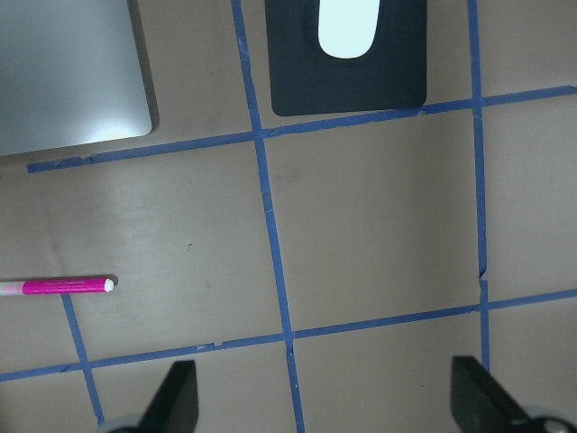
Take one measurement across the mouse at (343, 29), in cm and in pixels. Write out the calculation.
Real size ≈ 5.7 cm
Edge pixels: (318, 29), (375, 29)
Apparent size = 375 - 318 = 57 px
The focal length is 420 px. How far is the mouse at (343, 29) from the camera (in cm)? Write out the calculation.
Distance = focal length × real size / apparent size = 420 × 5.7 / 57 = 42.0 cm
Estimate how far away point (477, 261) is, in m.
0.489
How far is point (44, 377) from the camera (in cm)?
50.0
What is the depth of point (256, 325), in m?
0.496
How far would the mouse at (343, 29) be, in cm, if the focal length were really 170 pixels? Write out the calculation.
Distance = focal length × real size / apparent size = 170 × 5.7 / 57 = 17.0 cm
